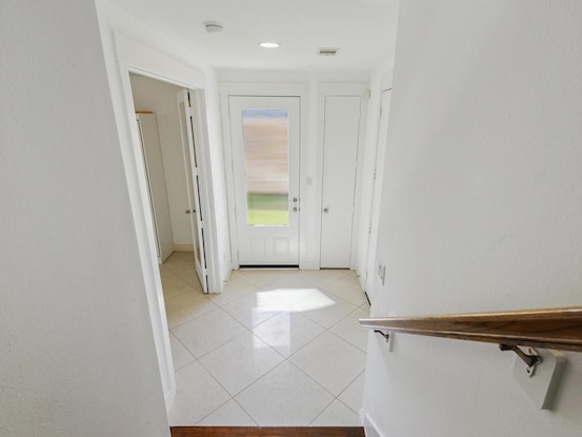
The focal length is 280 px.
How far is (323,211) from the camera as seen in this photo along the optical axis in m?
3.70

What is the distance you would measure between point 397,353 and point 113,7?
7.16ft

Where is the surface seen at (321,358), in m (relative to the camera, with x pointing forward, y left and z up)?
(2.43, -0.27, -1.22)

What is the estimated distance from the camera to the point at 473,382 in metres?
0.74

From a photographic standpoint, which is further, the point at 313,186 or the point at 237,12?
the point at 313,186

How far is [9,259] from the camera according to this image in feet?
1.90

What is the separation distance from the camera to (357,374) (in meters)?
2.27

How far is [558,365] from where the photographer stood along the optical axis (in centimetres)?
49

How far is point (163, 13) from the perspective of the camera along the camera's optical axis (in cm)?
160

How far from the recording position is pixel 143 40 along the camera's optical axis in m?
1.73

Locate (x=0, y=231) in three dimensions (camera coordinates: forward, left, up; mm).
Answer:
(562, 569, -25)

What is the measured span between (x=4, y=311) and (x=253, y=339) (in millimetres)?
2323

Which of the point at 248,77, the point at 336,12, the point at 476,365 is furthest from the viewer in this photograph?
the point at 248,77

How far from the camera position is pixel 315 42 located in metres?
2.12

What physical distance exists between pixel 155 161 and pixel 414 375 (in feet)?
13.1

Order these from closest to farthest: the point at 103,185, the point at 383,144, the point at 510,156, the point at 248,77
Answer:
the point at 510,156
the point at 103,185
the point at 383,144
the point at 248,77

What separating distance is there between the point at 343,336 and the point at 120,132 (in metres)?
2.44

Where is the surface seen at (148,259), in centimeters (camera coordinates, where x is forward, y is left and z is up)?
(175, 88, -25)

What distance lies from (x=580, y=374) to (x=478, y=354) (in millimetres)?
290

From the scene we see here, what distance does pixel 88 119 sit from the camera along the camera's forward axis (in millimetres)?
833

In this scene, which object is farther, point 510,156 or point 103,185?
point 103,185

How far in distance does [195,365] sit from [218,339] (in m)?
0.33
